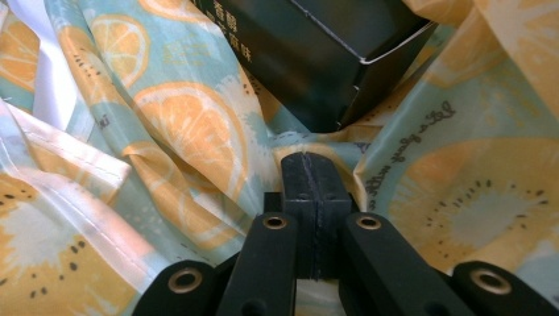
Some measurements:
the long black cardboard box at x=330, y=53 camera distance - 9.0 centimeters
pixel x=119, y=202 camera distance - 9.7 centimeters
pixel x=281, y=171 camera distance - 9.2 centimeters
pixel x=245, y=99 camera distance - 11.1 centimeters
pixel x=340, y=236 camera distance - 7.3 centimeters
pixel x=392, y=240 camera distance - 6.4 centimeters
